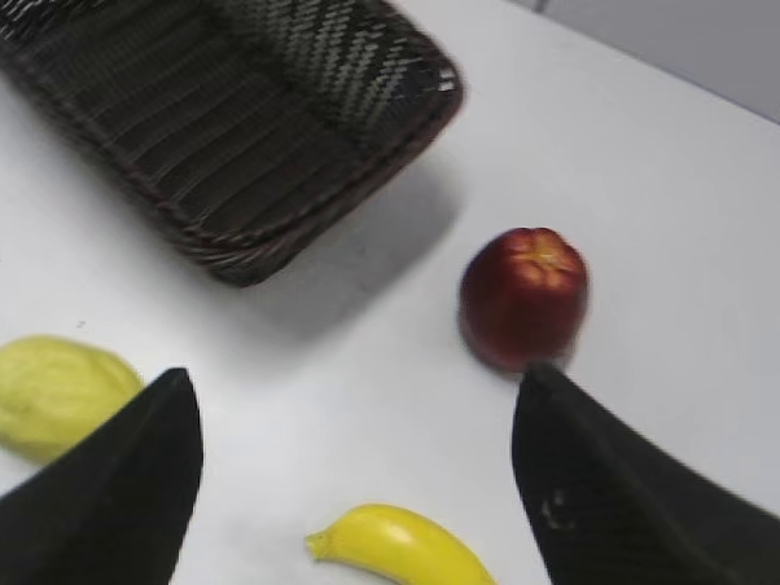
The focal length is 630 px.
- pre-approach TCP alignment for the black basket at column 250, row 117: 2.5 inches left / 0.2 inches up.
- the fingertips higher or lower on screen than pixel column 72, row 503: Higher.
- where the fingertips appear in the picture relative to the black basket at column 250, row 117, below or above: Below.
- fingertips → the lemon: 8.6 inches.
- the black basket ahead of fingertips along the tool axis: 12.4 inches.
